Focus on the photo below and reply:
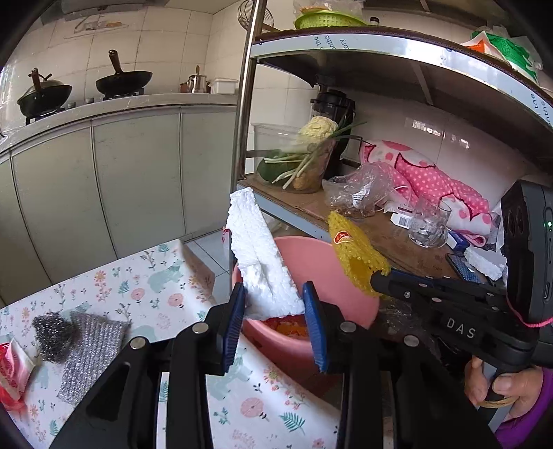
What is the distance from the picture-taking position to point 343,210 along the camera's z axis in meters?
0.43

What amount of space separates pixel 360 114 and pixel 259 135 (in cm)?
41.7

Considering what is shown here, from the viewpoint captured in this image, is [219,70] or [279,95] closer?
[279,95]

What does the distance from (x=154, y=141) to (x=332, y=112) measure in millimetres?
701

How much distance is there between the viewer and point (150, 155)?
2.453ft

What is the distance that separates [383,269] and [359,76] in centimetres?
73.8

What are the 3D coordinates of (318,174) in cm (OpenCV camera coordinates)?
(11.0, -15.3, 51.7)

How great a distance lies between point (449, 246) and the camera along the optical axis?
39.7 cm

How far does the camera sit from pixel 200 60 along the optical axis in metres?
1.07

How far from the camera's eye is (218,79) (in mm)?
765

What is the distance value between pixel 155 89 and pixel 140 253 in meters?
1.31

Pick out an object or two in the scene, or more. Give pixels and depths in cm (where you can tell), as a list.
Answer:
- white foam sheet [258, 256]: 13.5 cm
- pink bucket [332, 276]: 40.8 cm
- glass mug [429, 225]
- floral table [156, 287]: 26.5 cm
- silver bubble pouch [93, 356]
- dark steel scrubber [52, 337]

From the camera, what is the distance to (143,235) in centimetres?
88.8

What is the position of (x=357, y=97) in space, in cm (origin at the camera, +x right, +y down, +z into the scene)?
(29.7, -48.7, 60.4)

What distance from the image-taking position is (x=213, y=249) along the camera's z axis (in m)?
1.13

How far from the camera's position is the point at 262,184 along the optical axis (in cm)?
53.6

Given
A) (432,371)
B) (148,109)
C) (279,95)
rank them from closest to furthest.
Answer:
(432,371) → (148,109) → (279,95)

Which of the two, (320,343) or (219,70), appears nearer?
(320,343)
